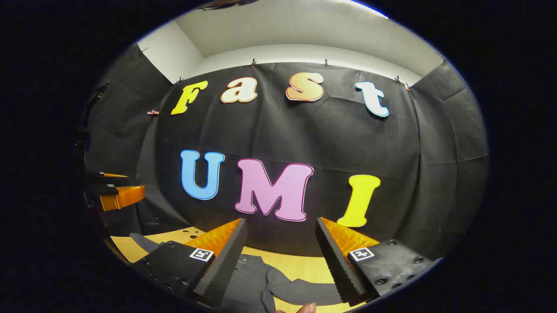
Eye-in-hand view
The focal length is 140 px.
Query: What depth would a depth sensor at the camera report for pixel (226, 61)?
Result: 36.3 inches.
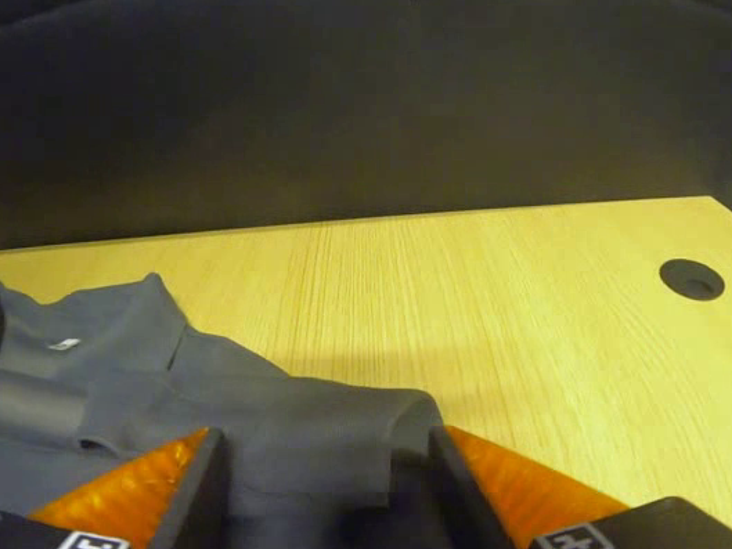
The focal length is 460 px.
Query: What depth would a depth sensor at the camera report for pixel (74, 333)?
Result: 10.4 inches.
